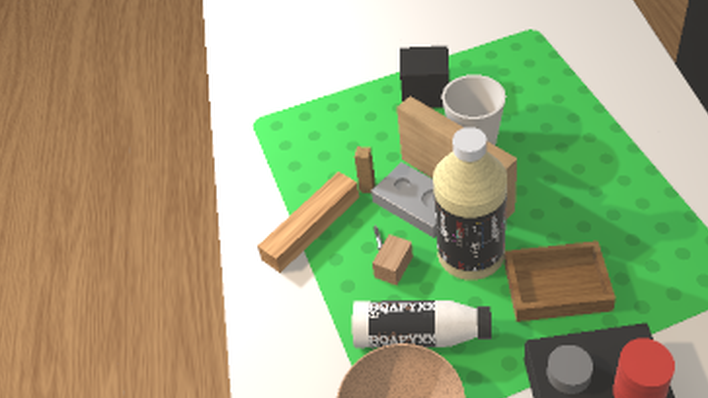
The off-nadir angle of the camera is 40 degrees.
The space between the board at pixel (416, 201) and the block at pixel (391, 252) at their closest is 3.1 centimeters.
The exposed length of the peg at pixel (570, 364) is 1.6 centimeters.
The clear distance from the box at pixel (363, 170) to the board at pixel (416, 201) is 0.7 centimeters.
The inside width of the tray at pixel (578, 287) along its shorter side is 5.7 centimeters.
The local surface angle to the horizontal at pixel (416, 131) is 89 degrees.
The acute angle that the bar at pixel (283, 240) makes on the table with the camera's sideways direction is 49 degrees.
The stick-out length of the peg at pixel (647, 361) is 5.2 centimeters.
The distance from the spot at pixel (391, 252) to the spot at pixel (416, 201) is 7.4 centimeters.
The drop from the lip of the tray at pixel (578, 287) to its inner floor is 1.6 centimeters.
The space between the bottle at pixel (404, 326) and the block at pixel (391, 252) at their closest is 3.5 centimeters.
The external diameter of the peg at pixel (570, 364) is 3.8 centimeters.
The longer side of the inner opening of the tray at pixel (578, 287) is 8.3 centimeters.
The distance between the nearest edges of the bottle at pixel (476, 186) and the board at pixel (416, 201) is 0.7 centimeters.
